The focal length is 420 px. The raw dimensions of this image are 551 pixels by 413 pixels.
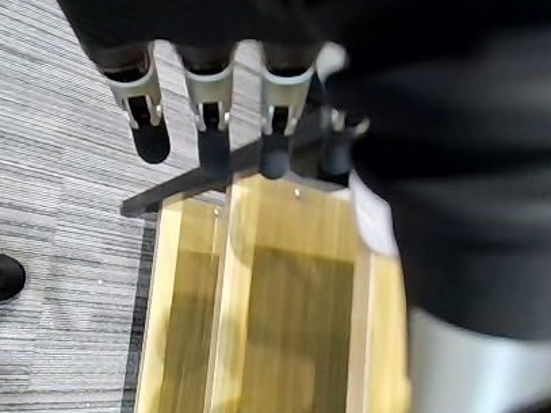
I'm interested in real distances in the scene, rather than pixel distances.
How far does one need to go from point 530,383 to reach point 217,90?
12.6 centimetres

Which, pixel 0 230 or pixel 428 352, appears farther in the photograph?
pixel 0 230

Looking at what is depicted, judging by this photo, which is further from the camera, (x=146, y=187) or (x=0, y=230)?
(x=146, y=187)

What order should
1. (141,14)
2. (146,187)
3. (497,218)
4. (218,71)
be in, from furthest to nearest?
(146,187)
(218,71)
(141,14)
(497,218)

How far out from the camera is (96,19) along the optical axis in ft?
0.27

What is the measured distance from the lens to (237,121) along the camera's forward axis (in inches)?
31.07

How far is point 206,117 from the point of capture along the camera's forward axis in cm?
16.1

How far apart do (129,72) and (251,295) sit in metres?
0.32

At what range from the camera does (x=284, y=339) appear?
43.8 cm

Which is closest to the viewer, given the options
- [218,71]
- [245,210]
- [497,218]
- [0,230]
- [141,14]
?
[497,218]

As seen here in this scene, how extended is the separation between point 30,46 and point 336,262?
50.8cm

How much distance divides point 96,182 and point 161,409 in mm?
333

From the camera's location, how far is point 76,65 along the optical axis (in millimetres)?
628

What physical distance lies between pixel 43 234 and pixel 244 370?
35.1 cm

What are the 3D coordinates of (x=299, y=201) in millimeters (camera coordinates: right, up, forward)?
(27, 5, 470)

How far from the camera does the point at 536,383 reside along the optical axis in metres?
0.06

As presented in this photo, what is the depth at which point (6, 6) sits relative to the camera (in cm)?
58.6

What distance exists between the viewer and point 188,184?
46.3 cm

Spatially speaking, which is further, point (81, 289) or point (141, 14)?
point (81, 289)

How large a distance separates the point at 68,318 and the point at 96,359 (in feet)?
0.23

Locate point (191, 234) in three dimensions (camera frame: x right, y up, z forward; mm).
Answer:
(-118, -41, 589)

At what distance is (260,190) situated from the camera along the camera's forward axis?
0.44m

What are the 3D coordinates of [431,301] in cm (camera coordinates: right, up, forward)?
(2.3, -1.4, 6.0)
